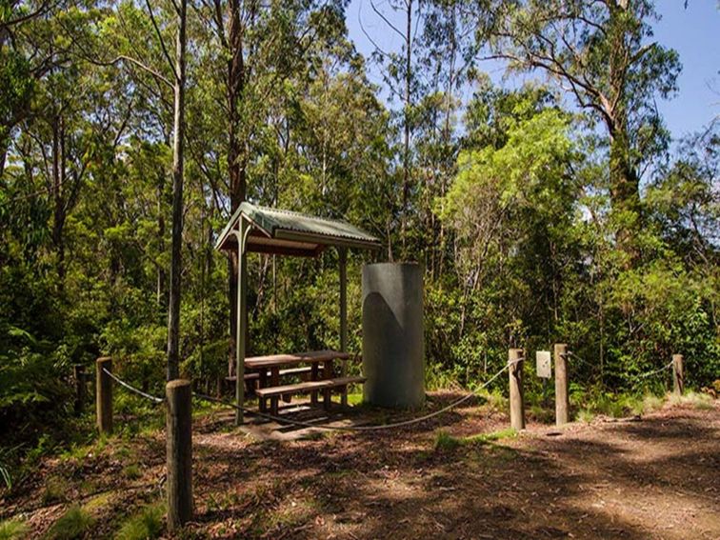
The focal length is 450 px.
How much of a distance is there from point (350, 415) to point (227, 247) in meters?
3.01

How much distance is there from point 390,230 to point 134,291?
8.04 metres

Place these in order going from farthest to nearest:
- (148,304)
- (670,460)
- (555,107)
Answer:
(555,107) → (148,304) → (670,460)

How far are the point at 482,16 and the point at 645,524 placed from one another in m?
13.5

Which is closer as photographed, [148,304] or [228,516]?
[228,516]

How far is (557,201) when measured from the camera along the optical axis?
9.64 meters

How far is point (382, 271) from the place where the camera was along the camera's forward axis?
6402mm

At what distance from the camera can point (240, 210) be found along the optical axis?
5.65 metres

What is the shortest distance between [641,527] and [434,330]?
6.21 m

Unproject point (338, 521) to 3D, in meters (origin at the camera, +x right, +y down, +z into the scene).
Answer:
(-0.14, 1.62, 2.88)

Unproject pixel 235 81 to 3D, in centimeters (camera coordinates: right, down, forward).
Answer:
(-229, -347, 820)

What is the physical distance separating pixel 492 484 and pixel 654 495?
3.75 ft

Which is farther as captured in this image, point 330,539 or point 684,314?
point 684,314

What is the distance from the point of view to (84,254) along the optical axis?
16641mm

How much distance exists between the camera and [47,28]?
10.7 metres

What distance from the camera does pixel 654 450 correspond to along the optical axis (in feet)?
14.4

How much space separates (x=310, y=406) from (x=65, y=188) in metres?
12.7

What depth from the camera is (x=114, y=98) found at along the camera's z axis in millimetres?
13992

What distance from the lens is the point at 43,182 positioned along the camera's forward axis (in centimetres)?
1556

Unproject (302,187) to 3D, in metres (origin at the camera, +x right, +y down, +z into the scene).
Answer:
(-1.63, -2.35, 12.62)

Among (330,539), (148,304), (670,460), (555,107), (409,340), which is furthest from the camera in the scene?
(555,107)

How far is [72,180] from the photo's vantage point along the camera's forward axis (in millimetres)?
14922

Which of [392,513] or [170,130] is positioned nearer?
[392,513]
